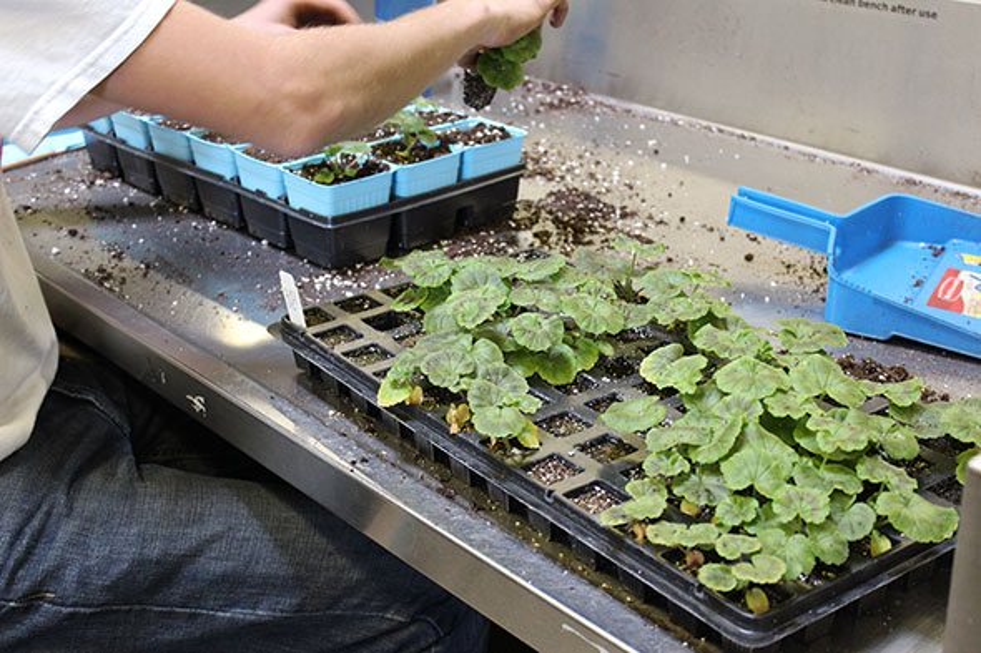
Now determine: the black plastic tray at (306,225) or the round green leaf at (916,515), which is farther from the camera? The black plastic tray is deeper.
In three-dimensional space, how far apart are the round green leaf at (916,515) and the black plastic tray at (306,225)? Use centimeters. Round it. Straight line: 84 centimeters.
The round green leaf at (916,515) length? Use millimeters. My estimate is 66 millimeters.
